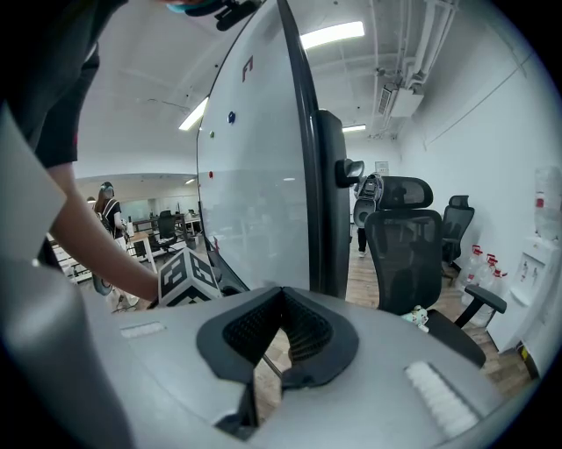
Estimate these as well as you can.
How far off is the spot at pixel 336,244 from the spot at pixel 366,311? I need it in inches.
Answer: 2.3 inches
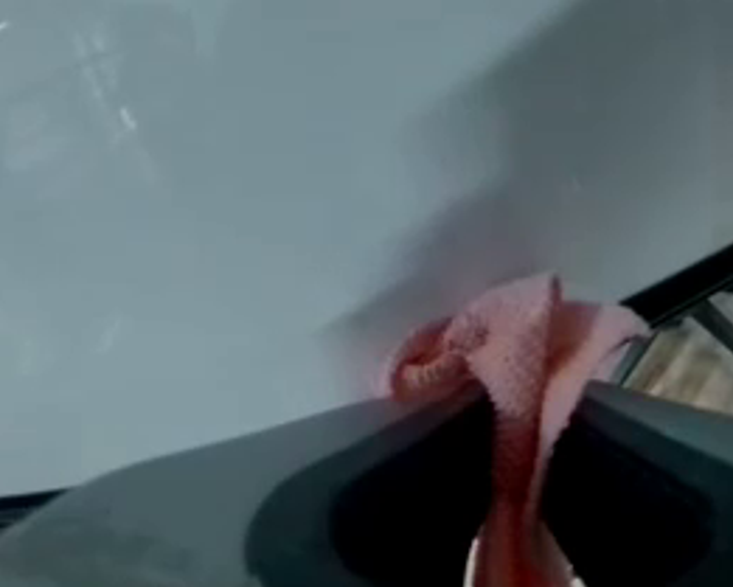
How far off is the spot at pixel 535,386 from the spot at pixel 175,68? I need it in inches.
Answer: 4.0 inches
